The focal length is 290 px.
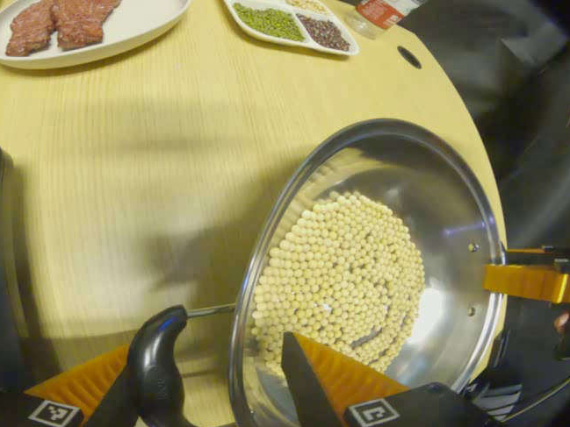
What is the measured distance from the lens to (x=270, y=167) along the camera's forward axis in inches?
8.17

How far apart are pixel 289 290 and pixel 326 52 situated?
29.5 centimetres

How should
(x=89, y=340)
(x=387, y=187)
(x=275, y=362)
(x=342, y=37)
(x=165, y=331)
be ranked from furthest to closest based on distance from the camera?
(x=342, y=37) > (x=387, y=187) > (x=275, y=362) > (x=89, y=340) > (x=165, y=331)

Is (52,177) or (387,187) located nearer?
(52,177)

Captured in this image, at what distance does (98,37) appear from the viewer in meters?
0.145

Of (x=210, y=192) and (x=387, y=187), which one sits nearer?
(x=210, y=192)

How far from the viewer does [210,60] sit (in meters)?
0.205

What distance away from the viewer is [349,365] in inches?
4.15

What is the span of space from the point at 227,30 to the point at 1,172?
0.251 m

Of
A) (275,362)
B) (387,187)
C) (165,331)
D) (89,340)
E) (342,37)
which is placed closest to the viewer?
(165,331)

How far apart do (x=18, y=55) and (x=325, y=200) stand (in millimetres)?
288

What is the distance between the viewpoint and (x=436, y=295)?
0.254 meters

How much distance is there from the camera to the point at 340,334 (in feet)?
0.678

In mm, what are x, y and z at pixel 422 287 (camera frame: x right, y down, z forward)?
(145, 81, 255)

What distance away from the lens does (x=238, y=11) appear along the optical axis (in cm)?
22.6

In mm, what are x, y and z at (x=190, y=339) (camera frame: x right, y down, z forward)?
(-57, 94, 158)

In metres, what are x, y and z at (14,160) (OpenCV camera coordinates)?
(-0.175, -0.044, 0.118)

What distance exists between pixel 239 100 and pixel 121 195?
0.127 meters

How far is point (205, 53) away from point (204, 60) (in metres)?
0.012

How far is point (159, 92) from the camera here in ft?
0.586

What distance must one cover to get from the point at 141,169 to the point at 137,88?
3.11 inches

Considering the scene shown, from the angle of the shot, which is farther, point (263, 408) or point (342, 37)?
point (342, 37)

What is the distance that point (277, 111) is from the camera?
22.3 cm
